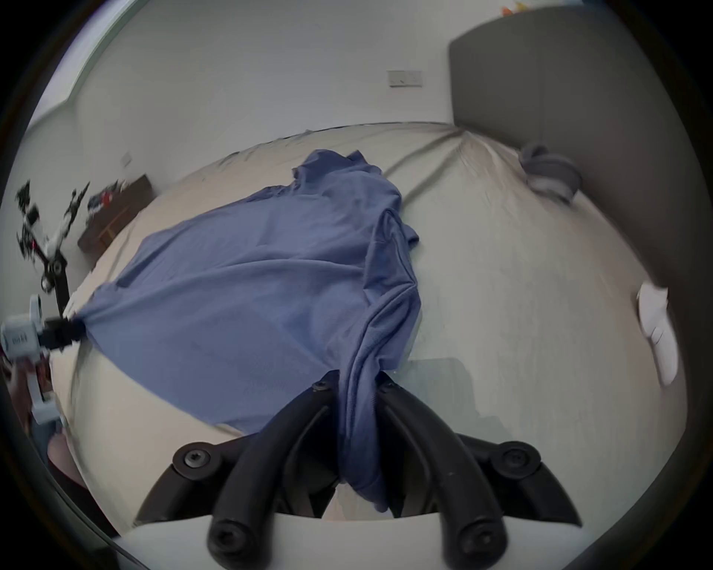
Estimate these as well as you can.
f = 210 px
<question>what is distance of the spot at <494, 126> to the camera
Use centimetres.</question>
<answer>It's roughly 50.7 cm from the lens.</answer>
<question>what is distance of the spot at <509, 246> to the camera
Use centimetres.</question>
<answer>It's roughly 18.1 cm from the lens.</answer>
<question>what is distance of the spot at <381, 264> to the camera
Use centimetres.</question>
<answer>It's roughly 16.7 cm from the lens.</answer>
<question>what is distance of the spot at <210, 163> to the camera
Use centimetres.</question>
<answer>It's roughly 104.1 cm from the lens.</answer>
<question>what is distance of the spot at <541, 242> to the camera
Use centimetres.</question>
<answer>It's roughly 17.9 cm from the lens.</answer>
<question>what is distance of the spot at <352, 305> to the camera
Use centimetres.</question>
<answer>It's roughly 15.5 cm from the lens.</answer>
